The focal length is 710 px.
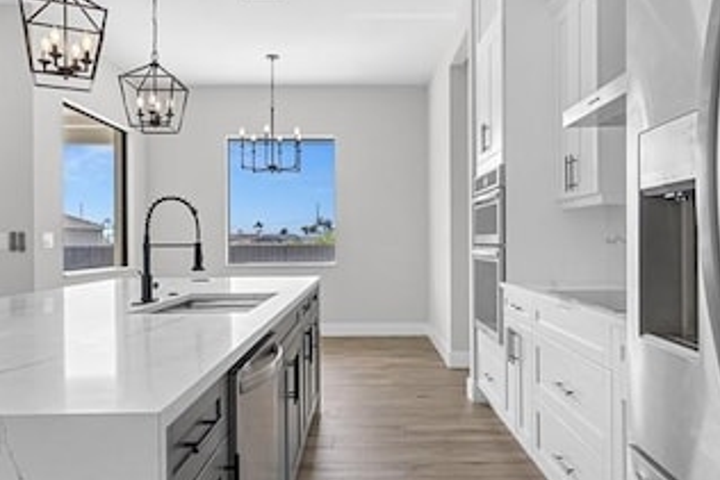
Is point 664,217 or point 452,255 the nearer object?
point 664,217

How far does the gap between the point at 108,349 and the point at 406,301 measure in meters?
6.94

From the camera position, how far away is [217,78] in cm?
805

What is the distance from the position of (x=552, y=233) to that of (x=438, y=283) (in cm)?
345

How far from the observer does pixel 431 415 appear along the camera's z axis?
4.48 metres

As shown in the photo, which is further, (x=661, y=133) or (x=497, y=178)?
(x=497, y=178)

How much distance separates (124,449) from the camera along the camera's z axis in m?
1.02

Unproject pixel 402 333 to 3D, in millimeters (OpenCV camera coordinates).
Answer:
(495, 1088, 8316)

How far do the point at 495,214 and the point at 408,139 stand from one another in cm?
442

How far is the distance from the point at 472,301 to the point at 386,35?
8.79 feet

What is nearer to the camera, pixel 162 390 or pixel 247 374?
pixel 162 390

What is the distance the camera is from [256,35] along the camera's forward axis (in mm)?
6330

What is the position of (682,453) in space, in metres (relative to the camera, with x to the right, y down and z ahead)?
(0.49, 0.33, 1.08)

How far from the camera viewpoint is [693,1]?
1.06 m

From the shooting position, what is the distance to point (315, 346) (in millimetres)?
4207

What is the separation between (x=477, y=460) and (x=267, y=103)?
5.88m

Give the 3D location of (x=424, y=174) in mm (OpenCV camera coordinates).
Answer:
(775, -788, 8462)

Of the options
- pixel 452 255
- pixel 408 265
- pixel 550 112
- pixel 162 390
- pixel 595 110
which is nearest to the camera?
pixel 162 390

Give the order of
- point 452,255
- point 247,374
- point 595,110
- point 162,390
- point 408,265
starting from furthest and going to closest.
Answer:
point 408,265, point 452,255, point 595,110, point 247,374, point 162,390

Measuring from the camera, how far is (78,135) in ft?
22.3

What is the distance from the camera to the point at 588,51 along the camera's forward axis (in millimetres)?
3339

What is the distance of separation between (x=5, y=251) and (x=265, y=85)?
13.0ft

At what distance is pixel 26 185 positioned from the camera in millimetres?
5308
